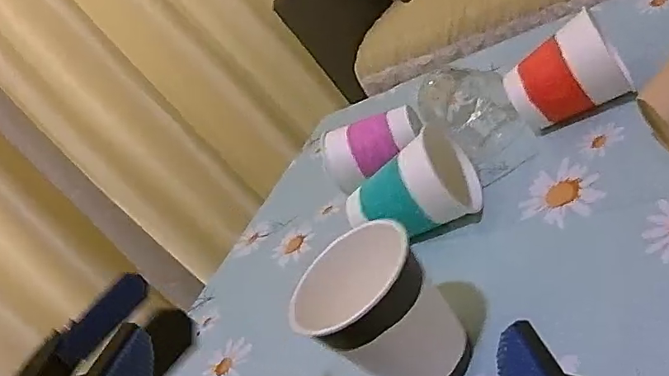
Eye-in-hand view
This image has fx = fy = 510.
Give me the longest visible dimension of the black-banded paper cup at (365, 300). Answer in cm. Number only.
10.3

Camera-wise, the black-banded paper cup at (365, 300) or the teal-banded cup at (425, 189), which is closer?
black-banded paper cup

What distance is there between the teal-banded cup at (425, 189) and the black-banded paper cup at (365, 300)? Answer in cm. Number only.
12.5

